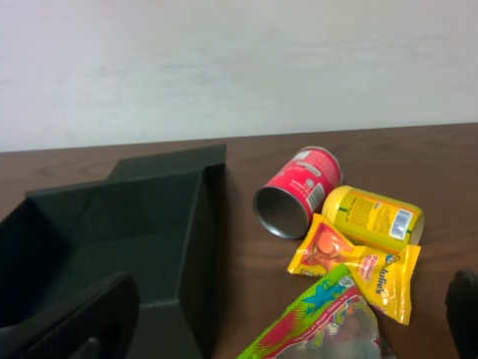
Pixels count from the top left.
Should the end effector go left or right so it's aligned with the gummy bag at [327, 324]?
right
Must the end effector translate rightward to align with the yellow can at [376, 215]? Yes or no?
yes
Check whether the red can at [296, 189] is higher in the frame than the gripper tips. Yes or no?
yes
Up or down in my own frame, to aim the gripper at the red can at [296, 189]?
down
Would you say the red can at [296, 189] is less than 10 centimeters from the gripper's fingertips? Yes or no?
no
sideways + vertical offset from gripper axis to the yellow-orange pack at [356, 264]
5.8 centimeters right, then 11.3 centimeters down
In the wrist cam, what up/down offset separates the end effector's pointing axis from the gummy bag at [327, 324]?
12.2 centimeters down
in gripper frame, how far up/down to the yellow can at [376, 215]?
8.6 centimeters down
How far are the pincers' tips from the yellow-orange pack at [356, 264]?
19.7 centimeters
